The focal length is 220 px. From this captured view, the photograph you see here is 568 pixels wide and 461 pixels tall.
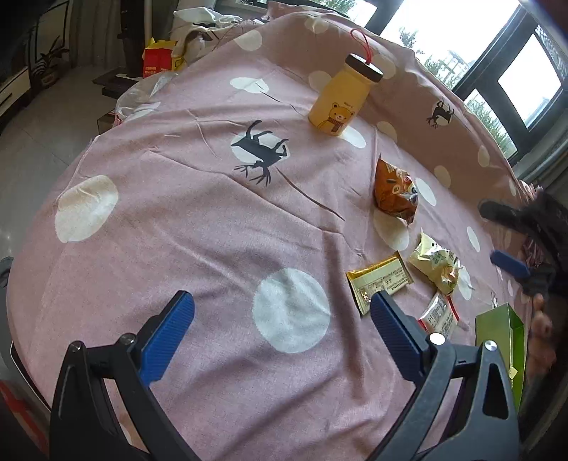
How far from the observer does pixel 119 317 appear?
0.349 feet

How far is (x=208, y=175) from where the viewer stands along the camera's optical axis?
7.48 inches

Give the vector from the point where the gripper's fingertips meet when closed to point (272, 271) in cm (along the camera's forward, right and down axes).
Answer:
(4.3, -1.0, -0.3)

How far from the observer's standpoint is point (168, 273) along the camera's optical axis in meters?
0.138

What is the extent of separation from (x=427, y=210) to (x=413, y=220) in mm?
93

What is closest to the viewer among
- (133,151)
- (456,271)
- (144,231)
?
(144,231)

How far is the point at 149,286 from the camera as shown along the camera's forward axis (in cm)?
12.7

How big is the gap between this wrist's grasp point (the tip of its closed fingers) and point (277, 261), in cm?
5.0

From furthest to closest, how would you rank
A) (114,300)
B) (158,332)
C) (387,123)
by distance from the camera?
1. (387,123)
2. (114,300)
3. (158,332)

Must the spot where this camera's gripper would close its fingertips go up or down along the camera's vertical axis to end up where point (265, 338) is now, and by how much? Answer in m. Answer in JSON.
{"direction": "down", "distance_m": 0.042}

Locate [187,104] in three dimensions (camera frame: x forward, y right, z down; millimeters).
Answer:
(227, -127, -166)

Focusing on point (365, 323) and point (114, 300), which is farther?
point (365, 323)

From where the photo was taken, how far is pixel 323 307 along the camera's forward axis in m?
0.175

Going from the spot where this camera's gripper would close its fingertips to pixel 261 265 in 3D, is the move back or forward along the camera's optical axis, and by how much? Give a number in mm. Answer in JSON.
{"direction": "forward", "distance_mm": 42}

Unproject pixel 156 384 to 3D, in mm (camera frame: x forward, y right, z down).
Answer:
(95, -82, 98)

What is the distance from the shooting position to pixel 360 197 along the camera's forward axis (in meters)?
0.269

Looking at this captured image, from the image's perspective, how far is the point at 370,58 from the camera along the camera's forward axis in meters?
0.223

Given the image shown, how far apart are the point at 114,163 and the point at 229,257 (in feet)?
0.485

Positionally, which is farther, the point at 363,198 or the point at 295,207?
the point at 363,198

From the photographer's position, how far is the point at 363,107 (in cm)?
43.5

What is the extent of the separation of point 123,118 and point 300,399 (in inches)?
22.23

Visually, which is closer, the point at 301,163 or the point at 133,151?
the point at 133,151

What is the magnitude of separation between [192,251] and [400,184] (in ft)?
0.840

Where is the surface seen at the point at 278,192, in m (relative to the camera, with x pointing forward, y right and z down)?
(0.214, -0.006, -0.040)

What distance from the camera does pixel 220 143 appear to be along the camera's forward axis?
21.6 cm

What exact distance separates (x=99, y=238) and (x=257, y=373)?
6.12 inches

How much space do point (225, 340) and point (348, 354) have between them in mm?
103
